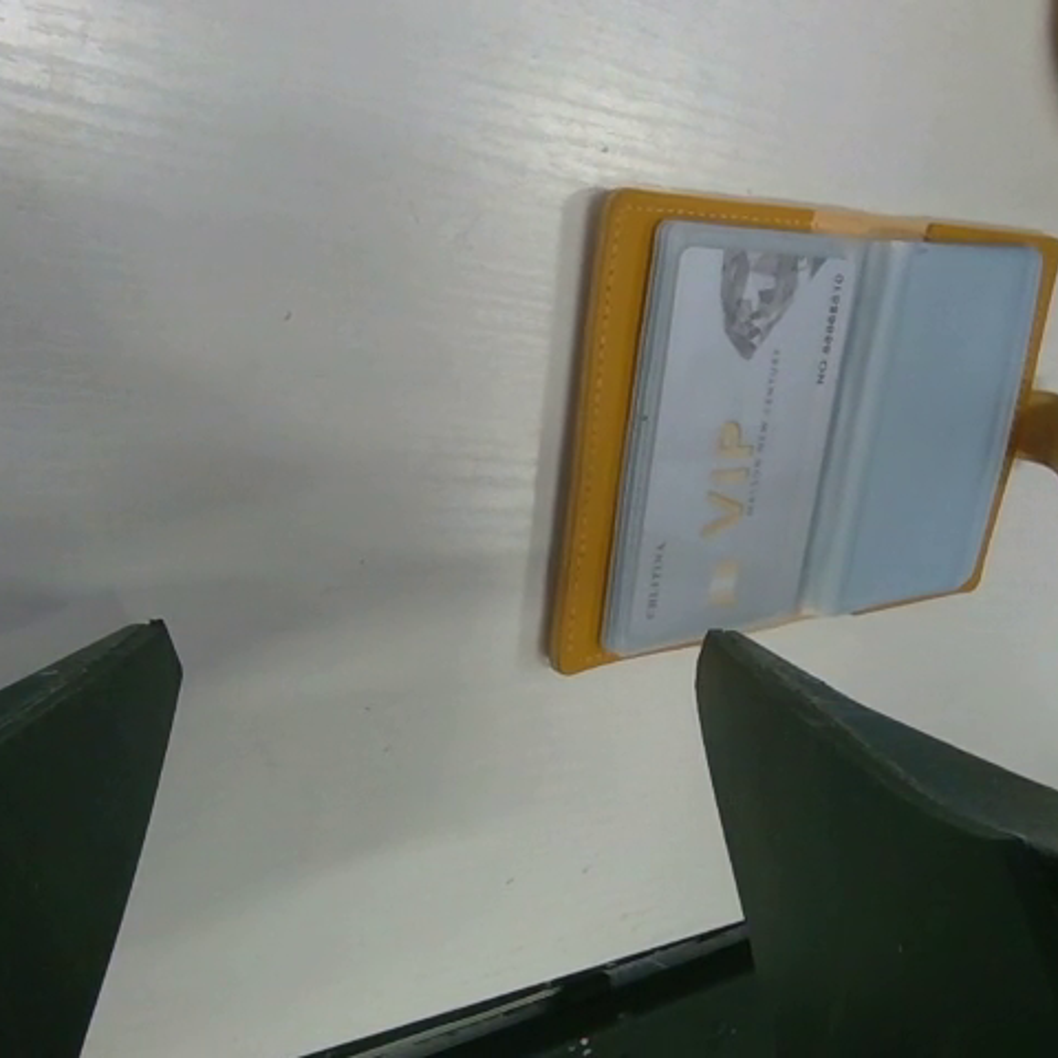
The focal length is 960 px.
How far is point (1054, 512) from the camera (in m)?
0.310
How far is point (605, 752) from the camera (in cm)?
23.9
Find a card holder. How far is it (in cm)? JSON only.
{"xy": [816, 336], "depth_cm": 21.5}
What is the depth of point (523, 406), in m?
0.194
